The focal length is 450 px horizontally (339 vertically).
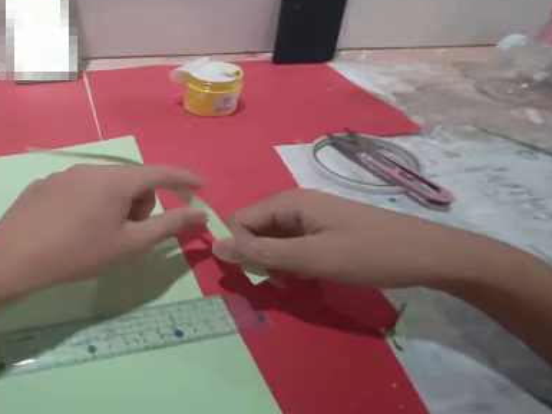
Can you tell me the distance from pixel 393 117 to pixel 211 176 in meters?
0.228

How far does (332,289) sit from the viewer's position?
1.075 feet

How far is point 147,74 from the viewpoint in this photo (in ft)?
1.671

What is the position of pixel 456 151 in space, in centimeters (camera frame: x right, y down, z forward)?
(14.9, -6.9, 47.9)

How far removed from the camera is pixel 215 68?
431mm

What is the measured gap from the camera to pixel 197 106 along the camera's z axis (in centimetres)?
44.5

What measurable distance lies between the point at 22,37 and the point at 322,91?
337 millimetres

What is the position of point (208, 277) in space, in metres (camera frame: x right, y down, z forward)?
(-0.043, 0.060, 0.309)

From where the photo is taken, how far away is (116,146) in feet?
1.181

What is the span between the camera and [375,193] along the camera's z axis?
1.351 feet

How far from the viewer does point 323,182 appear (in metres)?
0.411

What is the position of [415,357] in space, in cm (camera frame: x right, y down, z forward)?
(6.6, 10.3, 30.9)

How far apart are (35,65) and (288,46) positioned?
0.979 feet

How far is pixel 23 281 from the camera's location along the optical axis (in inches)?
7.79

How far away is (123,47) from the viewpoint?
0.539 m
